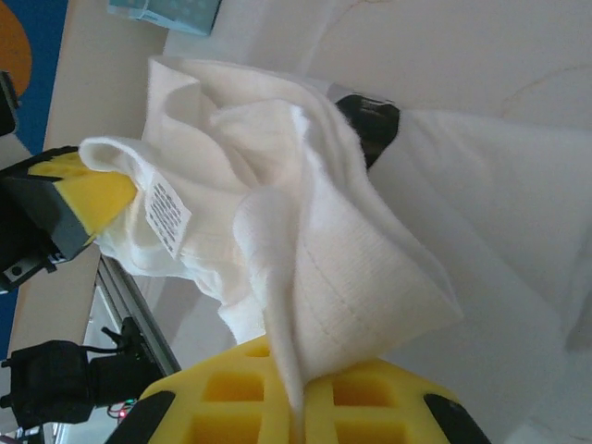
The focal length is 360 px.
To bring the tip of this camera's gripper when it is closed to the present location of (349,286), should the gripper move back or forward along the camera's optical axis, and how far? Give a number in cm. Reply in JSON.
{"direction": "back", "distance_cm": 2.2}

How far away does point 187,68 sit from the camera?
183 millimetres

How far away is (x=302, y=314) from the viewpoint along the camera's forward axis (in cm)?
7.3

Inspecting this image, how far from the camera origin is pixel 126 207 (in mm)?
218

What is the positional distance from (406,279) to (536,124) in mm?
157

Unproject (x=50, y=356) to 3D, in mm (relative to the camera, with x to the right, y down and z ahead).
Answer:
(-284, 157, 419)

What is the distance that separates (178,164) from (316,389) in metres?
0.114

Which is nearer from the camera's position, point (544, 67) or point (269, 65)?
point (544, 67)

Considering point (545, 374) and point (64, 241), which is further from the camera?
point (64, 241)

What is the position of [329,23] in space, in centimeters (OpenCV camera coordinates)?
(2.9, -16.4, 29.8)

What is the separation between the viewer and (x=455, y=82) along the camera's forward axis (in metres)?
0.211

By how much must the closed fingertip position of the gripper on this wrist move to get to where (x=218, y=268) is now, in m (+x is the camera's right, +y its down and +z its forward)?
(-0.031, -0.015, 0.050)

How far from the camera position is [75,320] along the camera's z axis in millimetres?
734

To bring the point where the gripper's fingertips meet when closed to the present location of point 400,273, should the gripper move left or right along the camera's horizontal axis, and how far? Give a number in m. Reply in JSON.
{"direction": "right", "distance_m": 0.019}

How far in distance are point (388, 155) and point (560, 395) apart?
150mm

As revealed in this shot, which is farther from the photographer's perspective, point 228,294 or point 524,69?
point 524,69

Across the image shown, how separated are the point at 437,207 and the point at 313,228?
0.484 ft

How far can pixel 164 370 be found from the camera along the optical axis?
0.451 m

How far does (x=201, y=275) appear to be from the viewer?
0.152 meters

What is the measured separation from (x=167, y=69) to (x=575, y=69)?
19.5 centimetres

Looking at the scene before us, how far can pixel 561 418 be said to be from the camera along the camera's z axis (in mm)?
159

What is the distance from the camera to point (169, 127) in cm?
15.7

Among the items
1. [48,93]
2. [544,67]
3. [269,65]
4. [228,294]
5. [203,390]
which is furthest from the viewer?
[48,93]

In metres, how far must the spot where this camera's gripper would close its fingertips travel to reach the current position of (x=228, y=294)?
0.058

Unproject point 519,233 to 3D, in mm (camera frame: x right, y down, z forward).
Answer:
(111, 6, 178)

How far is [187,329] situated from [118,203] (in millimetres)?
251

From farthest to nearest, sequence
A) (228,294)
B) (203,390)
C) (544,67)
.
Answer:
(544,67) → (228,294) → (203,390)
